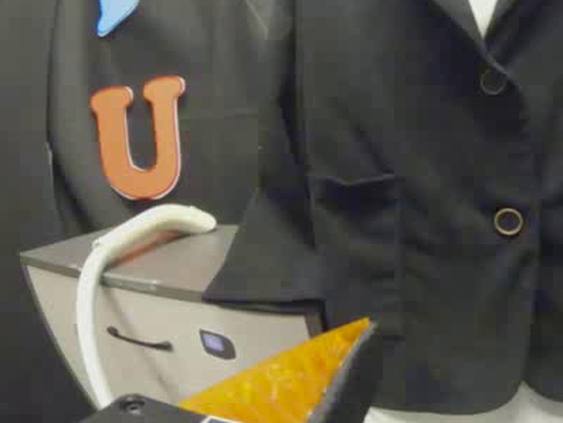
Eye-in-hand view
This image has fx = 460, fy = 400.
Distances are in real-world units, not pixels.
the spot at pixel (377,308) to the spot at pixel (319,284) straight line: 62 millimeters
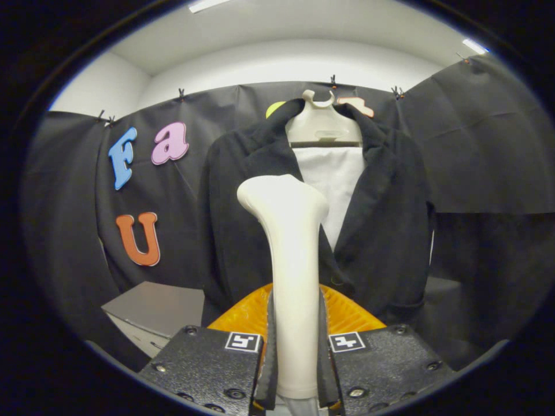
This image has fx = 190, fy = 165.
the white panel at (335,179) to the black jacket at (387,231) straight line: 125 millimeters
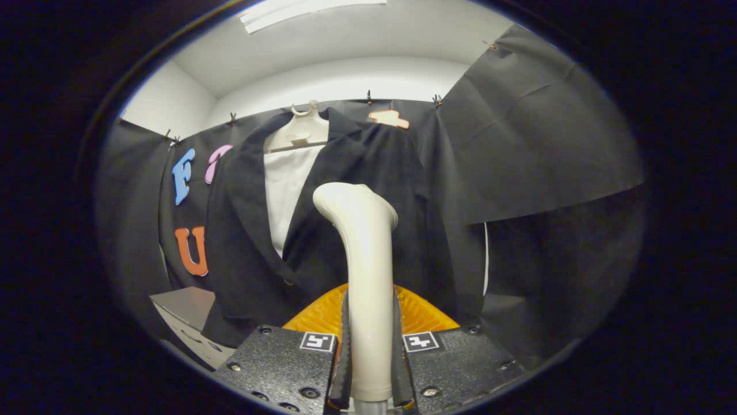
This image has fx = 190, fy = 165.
the spot at pixel (325,79) to the hanging black jacket at (349,163) straight line: 1103 millimeters
